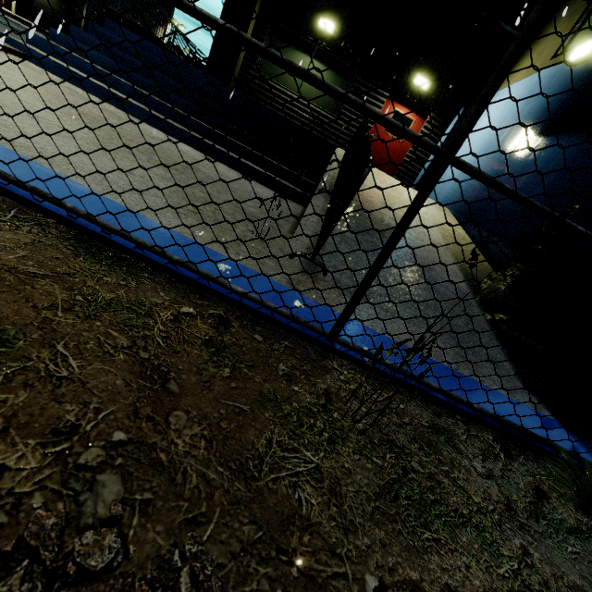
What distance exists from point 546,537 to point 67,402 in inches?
71.5

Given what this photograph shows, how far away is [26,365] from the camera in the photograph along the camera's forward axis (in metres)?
0.82

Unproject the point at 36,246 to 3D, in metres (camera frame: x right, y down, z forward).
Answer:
(-1.12, -0.21, 1.27)

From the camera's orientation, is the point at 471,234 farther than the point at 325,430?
Yes

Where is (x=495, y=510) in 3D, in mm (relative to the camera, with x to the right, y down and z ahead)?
(810, 870, 1202)

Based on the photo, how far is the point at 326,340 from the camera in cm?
166

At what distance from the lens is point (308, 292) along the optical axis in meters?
2.16

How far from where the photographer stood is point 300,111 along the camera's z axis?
395 inches

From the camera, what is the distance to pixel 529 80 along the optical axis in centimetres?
731

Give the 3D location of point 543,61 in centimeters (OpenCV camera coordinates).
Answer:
(593, -562, 709)

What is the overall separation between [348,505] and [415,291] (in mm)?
2659

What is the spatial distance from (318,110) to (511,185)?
21.9 feet

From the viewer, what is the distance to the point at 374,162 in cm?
1052

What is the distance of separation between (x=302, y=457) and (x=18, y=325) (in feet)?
3.26

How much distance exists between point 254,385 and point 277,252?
167 cm

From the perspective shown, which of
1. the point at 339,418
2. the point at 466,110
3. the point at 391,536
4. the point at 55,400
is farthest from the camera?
the point at 466,110

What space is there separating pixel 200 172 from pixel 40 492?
421 centimetres

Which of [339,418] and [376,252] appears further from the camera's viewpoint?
[376,252]

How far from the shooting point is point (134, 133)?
4.35m

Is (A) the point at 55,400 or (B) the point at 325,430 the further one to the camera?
(B) the point at 325,430

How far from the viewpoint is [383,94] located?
966 cm

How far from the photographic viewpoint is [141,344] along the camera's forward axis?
3.55 ft

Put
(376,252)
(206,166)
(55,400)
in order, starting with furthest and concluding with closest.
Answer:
1. (206,166)
2. (376,252)
3. (55,400)
